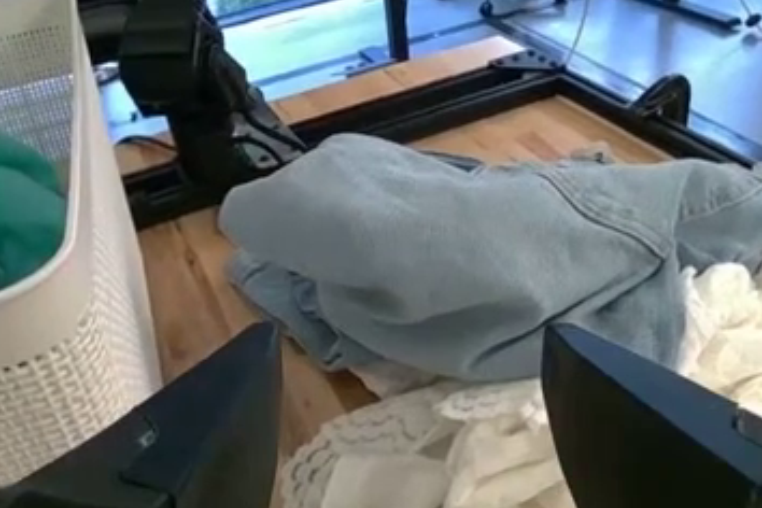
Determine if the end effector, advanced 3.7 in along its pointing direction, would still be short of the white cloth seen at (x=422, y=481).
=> yes
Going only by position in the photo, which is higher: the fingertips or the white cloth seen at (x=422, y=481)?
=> the fingertips
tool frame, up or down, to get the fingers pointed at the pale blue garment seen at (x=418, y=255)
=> down
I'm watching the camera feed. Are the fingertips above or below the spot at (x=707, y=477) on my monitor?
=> above
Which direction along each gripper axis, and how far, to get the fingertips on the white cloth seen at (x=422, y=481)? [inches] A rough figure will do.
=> right: 1, down: 7, forward: 7
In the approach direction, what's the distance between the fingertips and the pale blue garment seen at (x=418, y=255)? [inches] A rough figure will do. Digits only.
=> 8
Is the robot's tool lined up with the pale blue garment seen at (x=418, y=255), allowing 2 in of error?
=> no
